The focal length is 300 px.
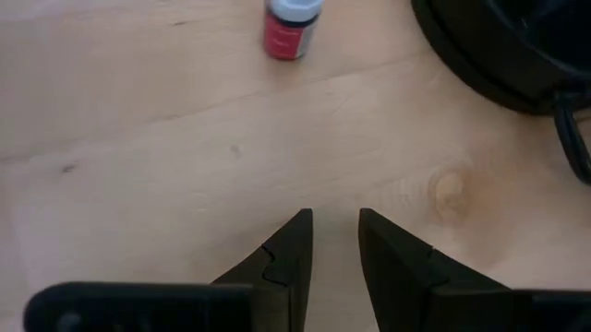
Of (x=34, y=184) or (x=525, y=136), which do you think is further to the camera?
(x=525, y=136)

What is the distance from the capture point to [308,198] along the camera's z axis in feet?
0.36

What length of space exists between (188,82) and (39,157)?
0.178 ft

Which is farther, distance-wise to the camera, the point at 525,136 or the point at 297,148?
the point at 525,136

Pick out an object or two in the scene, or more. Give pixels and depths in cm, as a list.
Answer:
- red-labelled bottle (295, 21): 10.0 cm

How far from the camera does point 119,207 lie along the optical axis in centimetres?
9.9

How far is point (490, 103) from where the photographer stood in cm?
13.2

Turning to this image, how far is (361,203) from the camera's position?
0.11 m

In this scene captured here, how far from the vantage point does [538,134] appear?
13.5cm

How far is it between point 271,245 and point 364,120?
66 millimetres

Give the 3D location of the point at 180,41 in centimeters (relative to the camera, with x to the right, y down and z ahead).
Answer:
(-4.4, -4.7, 11.0)

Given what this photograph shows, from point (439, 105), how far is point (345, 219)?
64 mm

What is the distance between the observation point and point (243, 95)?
11.0cm

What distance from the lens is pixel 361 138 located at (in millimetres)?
116

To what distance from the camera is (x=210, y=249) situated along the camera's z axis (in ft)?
0.33

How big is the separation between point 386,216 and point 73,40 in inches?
5.11

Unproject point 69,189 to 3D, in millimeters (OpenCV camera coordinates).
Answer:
(-75, 7, 98)
